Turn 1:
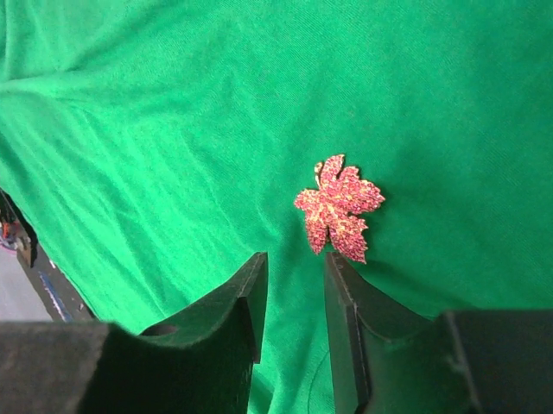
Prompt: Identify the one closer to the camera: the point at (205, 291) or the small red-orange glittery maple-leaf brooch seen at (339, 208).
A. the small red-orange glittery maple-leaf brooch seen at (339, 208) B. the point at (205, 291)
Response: A. the small red-orange glittery maple-leaf brooch seen at (339, 208)

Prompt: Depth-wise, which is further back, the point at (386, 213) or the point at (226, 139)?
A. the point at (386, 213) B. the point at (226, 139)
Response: B. the point at (226, 139)

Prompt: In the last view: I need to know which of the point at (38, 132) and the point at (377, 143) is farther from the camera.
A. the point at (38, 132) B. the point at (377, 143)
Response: A. the point at (38, 132)

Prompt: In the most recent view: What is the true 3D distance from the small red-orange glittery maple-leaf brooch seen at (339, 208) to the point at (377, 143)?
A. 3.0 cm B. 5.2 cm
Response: A. 3.0 cm

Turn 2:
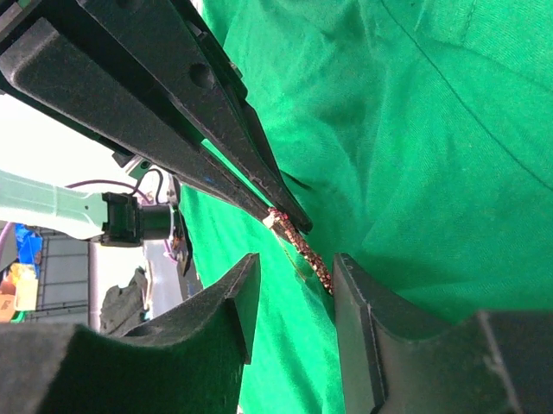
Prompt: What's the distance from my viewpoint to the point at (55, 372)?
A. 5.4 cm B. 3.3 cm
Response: B. 3.3 cm

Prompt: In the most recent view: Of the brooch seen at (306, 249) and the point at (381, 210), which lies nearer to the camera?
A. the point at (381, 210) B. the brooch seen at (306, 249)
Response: B. the brooch seen at (306, 249)

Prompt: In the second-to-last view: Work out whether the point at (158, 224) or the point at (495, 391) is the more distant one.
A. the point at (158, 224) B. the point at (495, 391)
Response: A. the point at (158, 224)

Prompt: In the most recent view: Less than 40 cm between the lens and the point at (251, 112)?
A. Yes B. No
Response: A. Yes

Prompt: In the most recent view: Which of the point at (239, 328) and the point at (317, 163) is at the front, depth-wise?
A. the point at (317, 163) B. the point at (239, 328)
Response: B. the point at (239, 328)

